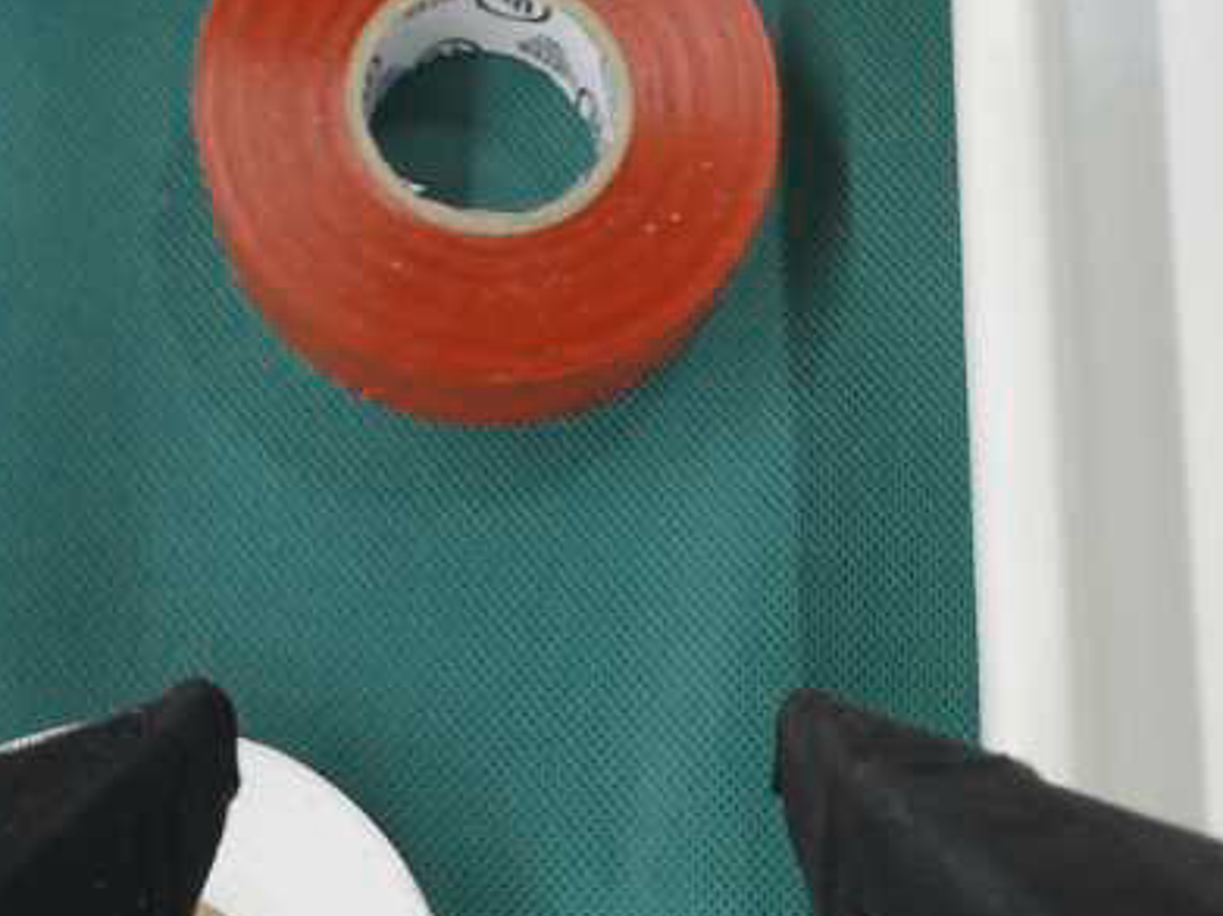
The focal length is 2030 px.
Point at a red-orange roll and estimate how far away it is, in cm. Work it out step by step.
Location: (477, 317)
Opposite edges: (201, 154), (777, 154)
Size in the image = 777 - 201 = 576 px
True size: about 7.2 cm
Depth = focal length * true size / size in the image = 2030 * 7.2 / 576 = 25.4 cm
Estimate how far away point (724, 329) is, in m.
0.271
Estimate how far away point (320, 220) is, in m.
0.249
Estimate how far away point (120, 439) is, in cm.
26.1
